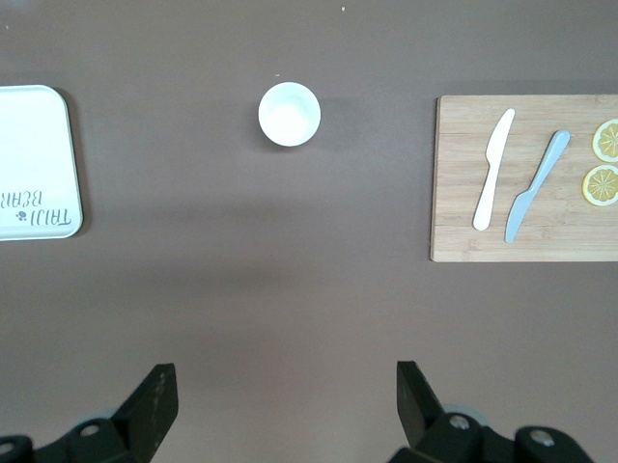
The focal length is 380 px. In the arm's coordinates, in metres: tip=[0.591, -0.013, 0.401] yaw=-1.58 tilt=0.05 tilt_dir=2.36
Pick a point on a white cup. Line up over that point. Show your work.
White cup: pixel (288, 113)
Where the gripper would land: (309, 232)
Gap right in the image ≈ -0.028 m
Gap up in the image ≈ 0.170 m
Image right, in the arm's axes = (cos(yaw), sin(yaw)) = (cos(-1.58), sin(-1.58)) = (-0.009, -1.000)
Image up, in the arm's axes = (-sin(yaw), cos(yaw)) = (1.000, -0.009)
Move = gap right * image right + gap up * image up = -0.028 * (-0.009, -1.000) + 0.170 * (1.000, -0.009) = (0.170, 0.026) m
New position = tip + move = (0.591, -0.013) + (0.170, 0.026) = (0.761, 0.013) m
Length of the move = sqrt(0.170^2 + 0.026^2) = 0.172 m
Already lined up (within 0.02 m)? 0.172 >= 0.02, so no
